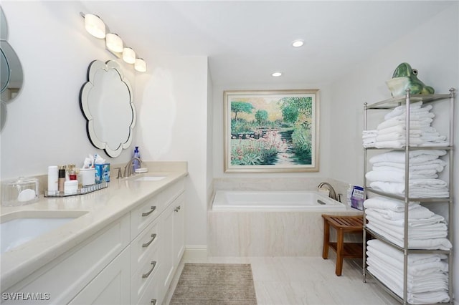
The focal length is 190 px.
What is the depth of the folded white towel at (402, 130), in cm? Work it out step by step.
Edge pixels: (379, 129), (424, 128)
Real size ~ 32.5 cm
Apparent size = sqrt((424 - 379)**2 + (129 - 128)**2) = 45 px
Distance = focal length * real size / apparent size = 190 * 32.5 / 45 = 137.2 cm
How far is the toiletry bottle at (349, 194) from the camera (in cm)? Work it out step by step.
Edge pixels: (350, 183), (347, 205)
Real size ~ 28.1 cm
Apparent size = sqrt((350 - 347)**2 + (205 - 183)**2) = 22 px
Distance = focal length * real size / apparent size = 190 * 28.1 / 22 = 242.7 cm
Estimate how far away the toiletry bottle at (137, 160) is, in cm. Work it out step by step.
Edge pixels: (135, 146), (135, 172)
Real size ~ 28.3 cm
Apparent size = 172 - 146 = 26 px
Distance = focal length * real size / apparent size = 190 * 28.3 / 26 = 206.8 cm
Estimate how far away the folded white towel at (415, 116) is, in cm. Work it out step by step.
Edge pixels: (391, 118), (434, 116)
Real size ~ 32.2 cm
Apparent size = sqrt((434 - 391)**2 + (118 - 116)**2) = 43 px
Distance = focal length * real size / apparent size = 190 * 32.2 / 43 = 142.3 cm
